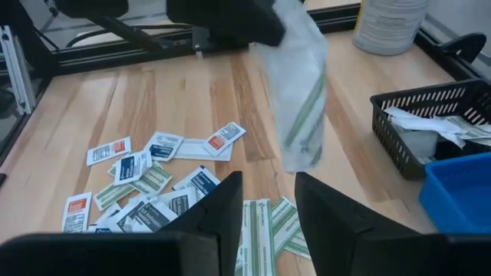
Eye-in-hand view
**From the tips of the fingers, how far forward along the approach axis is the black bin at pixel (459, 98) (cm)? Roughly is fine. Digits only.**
24

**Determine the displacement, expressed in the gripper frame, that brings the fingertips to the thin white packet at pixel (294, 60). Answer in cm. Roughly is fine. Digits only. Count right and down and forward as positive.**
+1, -5, +4

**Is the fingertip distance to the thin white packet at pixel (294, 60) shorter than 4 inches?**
Yes.

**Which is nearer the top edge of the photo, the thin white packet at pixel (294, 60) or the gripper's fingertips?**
The thin white packet at pixel (294, 60).

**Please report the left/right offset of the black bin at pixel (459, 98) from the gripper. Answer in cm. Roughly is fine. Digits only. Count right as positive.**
+28

